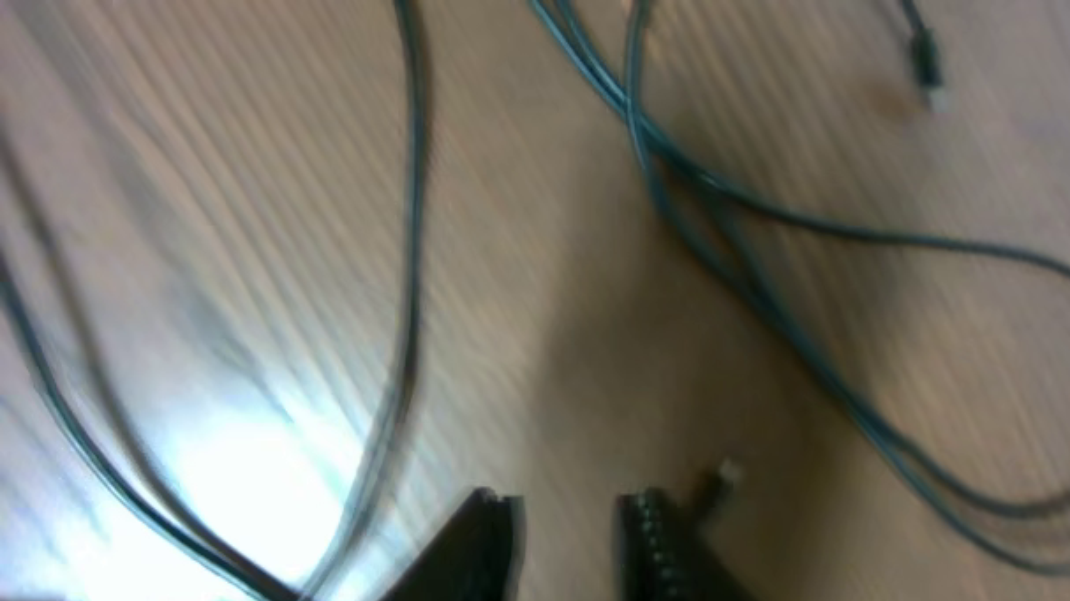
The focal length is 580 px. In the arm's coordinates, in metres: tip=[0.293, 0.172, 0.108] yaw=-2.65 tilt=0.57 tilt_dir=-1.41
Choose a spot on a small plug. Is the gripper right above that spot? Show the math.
Small plug: pixel (922, 44)
Spot straight below the gripper: (498, 435)
Gap right in the picture: about 0.186 m
Gap up in the picture: about 0.172 m
Picture right, in the arm's axes = (cos(yaw), sin(yaw)) = (cos(-2.65), sin(-2.65)) = (-0.882, -0.472)
Picture up, in the arm's axes = (-sin(yaw), cos(yaw)) = (0.472, -0.882)
Move = gap right * picture right + gap up * picture up = 0.186 * (-0.882, -0.472) + 0.172 * (0.472, -0.882) = (-0.083, -0.239) m
Target = tip + move = (0.293, 0.172) + (-0.083, -0.239) = (0.210, -0.067) m
Distance to move = sqrt((-0.083)^2 + (-0.239)^2) = 0.253 m
Lined up (within 0.02 m)? 0.253 >= 0.02, so no
